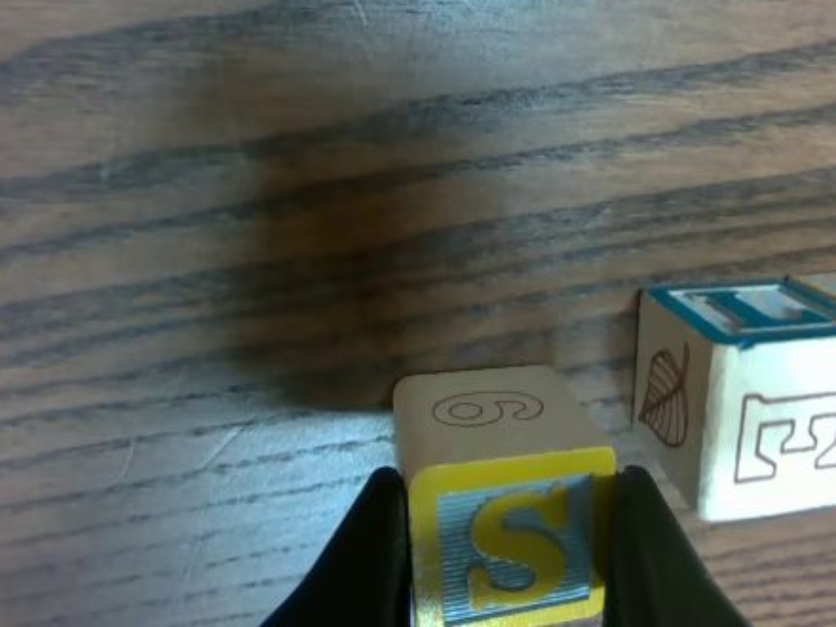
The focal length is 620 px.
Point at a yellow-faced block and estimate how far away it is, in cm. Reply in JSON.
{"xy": [504, 453], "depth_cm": 8.6}
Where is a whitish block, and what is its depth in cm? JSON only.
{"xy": [760, 358], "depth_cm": 9.0}
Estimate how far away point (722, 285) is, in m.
0.117
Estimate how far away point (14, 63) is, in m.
0.087
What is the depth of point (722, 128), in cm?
11.0
